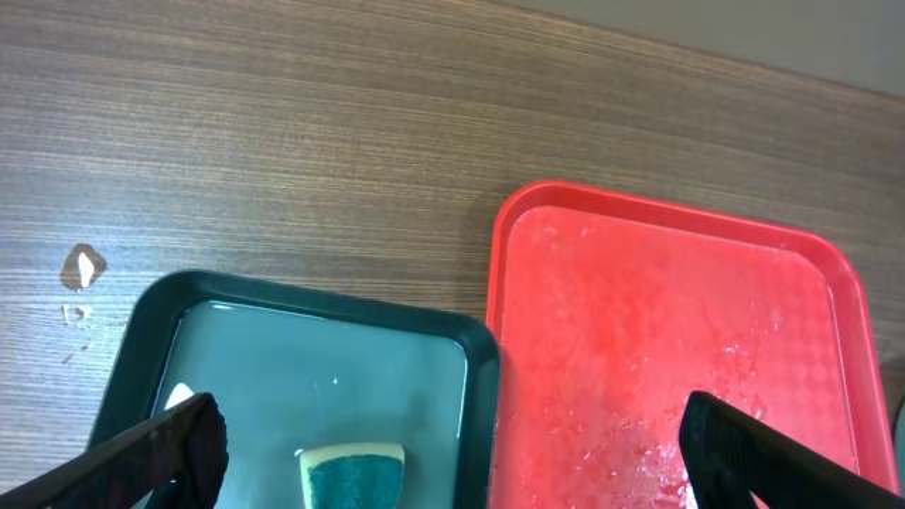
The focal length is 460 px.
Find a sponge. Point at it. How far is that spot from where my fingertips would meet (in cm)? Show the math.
Where the fingertips would meet: at (448, 417), depth ≈ 9.5 cm
Sponge: at (351, 474), depth ≈ 22.9 cm
Forward = object depth - fingertip depth = 22.9 - 9.5 = 13.4 cm
Right of the fingertips ≈ -5.0 cm
Down from the fingertips ≈ 7.6 cm
Straight-line distance = √(forward² + right² + down²) = √(13.4² + (-5.0)² + 7.6²) = 16.2 cm
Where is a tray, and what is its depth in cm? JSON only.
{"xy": [679, 352], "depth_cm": 31.9}
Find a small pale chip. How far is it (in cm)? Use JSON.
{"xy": [82, 265], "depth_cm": 26.0}
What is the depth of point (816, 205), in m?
0.390
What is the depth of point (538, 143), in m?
0.348
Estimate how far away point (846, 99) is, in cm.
43.8
